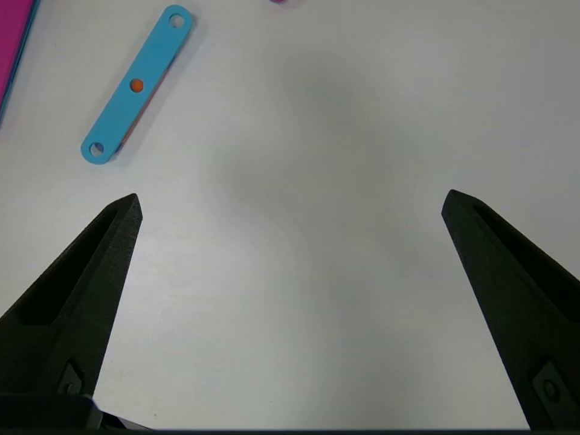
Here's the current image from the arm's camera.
Give me the range from the camera to the spot at pixel (x=161, y=106).
27 centimeters.
Give me the range from the camera to the spot at pixel (x=496, y=60).
31 centimeters.
Give me the range from the camera to the spot at pixel (x=220, y=176).
28 centimeters.
Give me the range from the camera to the spot at pixel (x=151, y=19).
26 centimeters.
Give me the range from the camera to the spot at pixel (x=134, y=136).
27 centimeters.
Give me the range from the camera to the spot at pixel (x=539, y=41).
32 centimeters.
what depth is the spot at pixel (x=410, y=89) at
30 centimeters.
What is the Euclidean distance between the spot at pixel (x=496, y=60) and the spot at pixel (x=134, y=136)?
28 centimeters.
